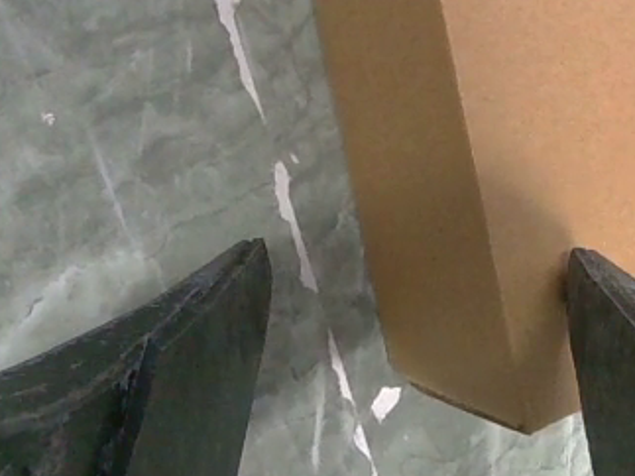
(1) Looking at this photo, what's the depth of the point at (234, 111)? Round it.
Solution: 17 centimetres
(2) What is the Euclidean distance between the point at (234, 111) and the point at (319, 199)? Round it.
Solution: 3 centimetres
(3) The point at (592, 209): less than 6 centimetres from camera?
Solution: No
